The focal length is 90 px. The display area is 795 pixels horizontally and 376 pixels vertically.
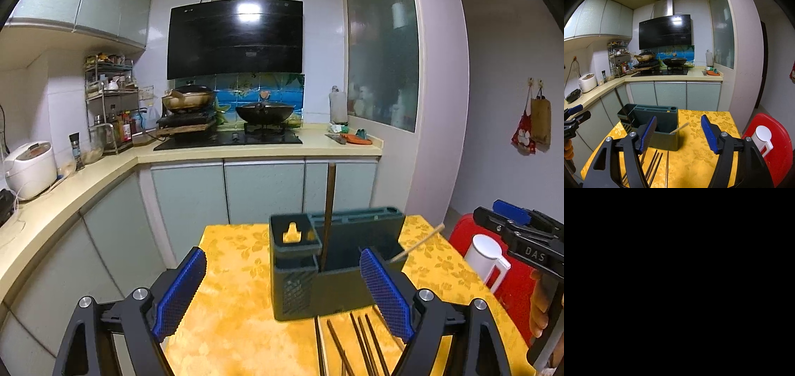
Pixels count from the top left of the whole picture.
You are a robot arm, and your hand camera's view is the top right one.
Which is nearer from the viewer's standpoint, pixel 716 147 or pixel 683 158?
pixel 716 147

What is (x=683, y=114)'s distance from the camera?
0.51 m

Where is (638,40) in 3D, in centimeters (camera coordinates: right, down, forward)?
(-73.7, -97.8, 127.1)

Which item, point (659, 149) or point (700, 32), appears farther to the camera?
point (700, 32)

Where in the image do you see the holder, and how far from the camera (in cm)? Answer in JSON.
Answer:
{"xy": [663, 127], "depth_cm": 29.3}

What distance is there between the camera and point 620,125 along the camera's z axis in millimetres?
410

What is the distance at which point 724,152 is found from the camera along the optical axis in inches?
2.04

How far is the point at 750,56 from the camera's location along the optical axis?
0.47 metres

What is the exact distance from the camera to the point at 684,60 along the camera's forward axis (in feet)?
3.44

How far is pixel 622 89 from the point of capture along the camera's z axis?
38.93 inches

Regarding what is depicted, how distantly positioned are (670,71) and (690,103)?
48.2 cm

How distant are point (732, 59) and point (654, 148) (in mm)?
793

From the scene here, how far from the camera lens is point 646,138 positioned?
0.08m

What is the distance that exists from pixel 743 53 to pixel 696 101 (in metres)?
0.71

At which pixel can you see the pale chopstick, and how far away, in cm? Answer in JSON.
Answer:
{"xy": [679, 128], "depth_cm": 22.7}

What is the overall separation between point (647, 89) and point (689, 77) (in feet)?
1.70

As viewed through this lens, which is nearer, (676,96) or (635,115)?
(635,115)

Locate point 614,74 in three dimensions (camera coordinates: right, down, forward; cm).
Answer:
(-100.2, -31.6, 110.1)

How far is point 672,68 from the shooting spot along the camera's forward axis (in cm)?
117.8
